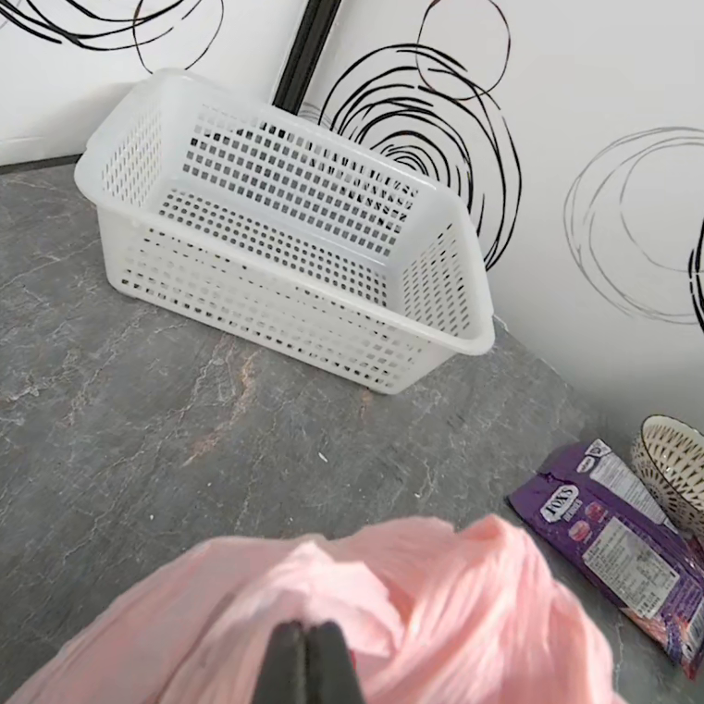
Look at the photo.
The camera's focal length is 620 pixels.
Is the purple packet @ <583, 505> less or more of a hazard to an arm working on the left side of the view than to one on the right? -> less
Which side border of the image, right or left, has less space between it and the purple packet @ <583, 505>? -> right
